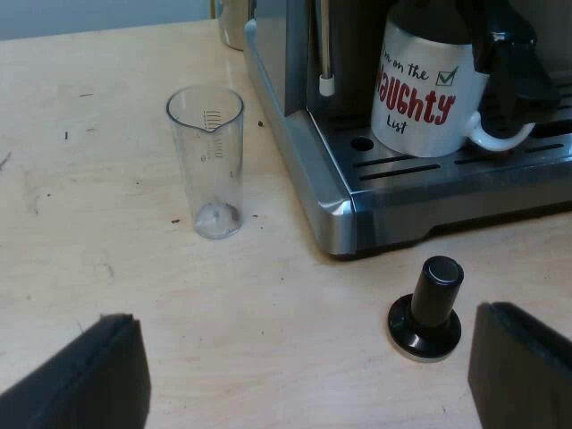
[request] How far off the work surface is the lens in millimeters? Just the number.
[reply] 321
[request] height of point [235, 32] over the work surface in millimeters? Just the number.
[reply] 21
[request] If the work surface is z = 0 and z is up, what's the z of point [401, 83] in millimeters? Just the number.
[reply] 114
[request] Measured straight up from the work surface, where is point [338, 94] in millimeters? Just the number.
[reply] 68
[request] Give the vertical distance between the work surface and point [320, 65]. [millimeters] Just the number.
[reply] 97
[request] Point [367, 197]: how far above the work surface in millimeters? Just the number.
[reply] 55
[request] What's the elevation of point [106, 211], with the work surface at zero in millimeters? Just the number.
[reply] 0
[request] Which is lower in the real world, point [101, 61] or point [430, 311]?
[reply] point [101, 61]
